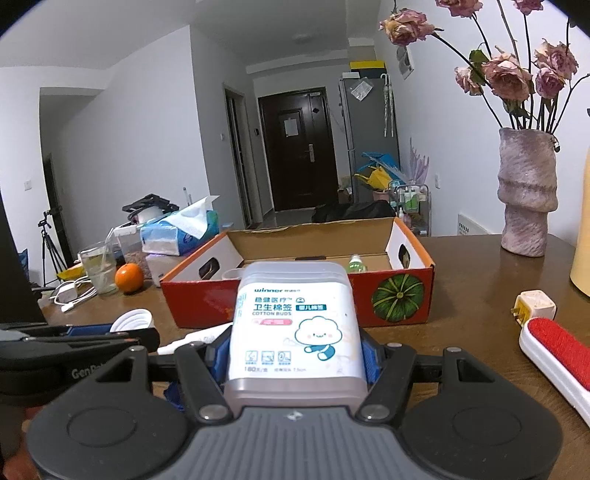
How far is the spot at pixel x=75, y=319 from where the picture was taken? (in centimetres) Roughly is fine. Answer: 41cm
Can you measure the spot at pixel x=309, y=141 to the spot at pixel x=449, y=222? (in centimetres) Roughly is fine. Answer: 346cm
Find the depth of the spot at pixel x=283, y=136. (in centimetres) Roughly is fine. Answer: 437cm
What's the depth to the spot at pixel x=165, y=331? (in centimetres) Roughly is fine. Answer: 35cm
please estimate depth for the spot at pixel x=449, y=222
(in centimetres) Roughly is fine. Answer: 150cm
Estimate depth: the spot at pixel x=179, y=75. (in centimetres) Roughly is fine. Answer: 219cm
Please tell me the depth of the spot at pixel x=309, y=141 as seen from the camera. (in centimetres) Roughly is fine. Answer: 434cm
